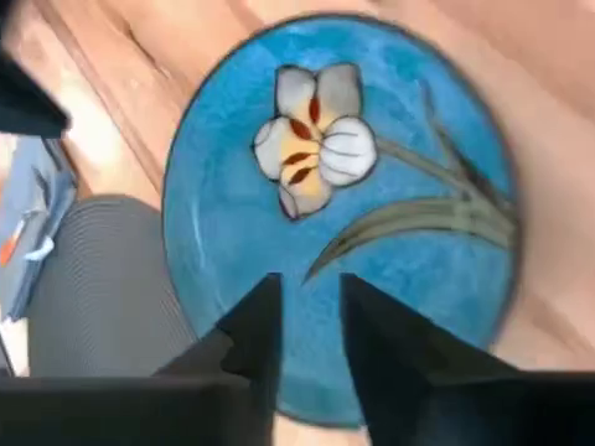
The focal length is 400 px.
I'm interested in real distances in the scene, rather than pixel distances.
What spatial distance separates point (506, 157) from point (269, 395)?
0.152 meters

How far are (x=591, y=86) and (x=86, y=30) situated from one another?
0.388m

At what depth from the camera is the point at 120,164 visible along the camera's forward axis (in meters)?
0.338

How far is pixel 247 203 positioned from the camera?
248 millimetres

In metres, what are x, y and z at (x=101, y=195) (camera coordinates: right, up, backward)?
(-0.179, 0.025, -0.356)

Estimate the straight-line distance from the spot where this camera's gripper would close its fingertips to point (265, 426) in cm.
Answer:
4.5

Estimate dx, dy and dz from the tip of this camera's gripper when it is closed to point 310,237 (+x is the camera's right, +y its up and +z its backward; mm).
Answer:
(2, 11, -118)

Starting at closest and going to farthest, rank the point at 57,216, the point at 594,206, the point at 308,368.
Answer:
the point at 594,206 < the point at 308,368 < the point at 57,216

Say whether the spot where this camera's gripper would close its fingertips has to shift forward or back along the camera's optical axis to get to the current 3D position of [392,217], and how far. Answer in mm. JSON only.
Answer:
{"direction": "forward", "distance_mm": 94}

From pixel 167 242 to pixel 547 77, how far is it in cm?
23.5

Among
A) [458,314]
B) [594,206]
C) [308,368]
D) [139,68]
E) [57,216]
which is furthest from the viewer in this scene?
[57,216]

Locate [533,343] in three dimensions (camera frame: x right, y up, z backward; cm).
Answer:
(10.0, -5.2, -17.6)

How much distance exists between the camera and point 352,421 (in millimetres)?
219

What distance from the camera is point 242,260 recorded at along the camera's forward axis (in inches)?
10.00

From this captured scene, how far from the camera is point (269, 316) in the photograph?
0.078 m

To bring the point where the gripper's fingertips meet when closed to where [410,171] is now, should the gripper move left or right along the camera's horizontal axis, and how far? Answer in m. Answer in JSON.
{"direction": "right", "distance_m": 0.050}

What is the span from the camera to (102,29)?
0.345 meters

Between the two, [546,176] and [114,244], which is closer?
[546,176]

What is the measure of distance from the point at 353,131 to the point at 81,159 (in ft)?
0.948

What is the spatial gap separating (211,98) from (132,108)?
119mm

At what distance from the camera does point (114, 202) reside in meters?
0.343

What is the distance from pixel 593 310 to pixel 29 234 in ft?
1.583

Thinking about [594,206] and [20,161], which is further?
[20,161]

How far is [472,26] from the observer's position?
0.182 m

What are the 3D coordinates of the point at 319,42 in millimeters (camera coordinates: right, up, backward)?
(11, 95, -212)

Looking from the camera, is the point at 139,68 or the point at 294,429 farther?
the point at 139,68

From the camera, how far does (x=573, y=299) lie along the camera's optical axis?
0.549 ft
